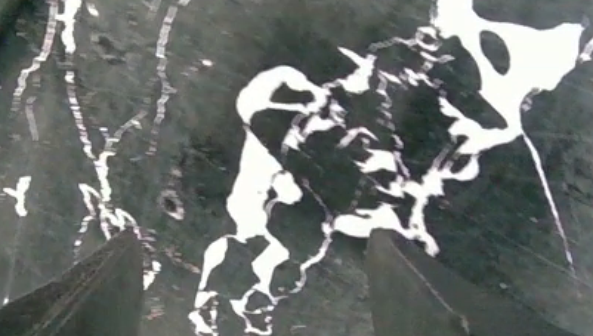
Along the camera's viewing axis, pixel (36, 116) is 18.0 cm out.
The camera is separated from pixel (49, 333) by 8.3 cm.
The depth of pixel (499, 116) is 13.2 cm.
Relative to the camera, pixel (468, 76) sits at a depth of 13.0 cm.
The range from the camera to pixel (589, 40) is 12.0 cm.
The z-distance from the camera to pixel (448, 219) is 14.7 cm.
